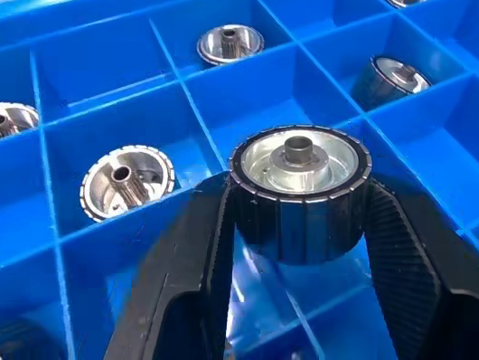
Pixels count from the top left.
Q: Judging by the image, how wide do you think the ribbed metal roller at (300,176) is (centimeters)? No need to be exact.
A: 3
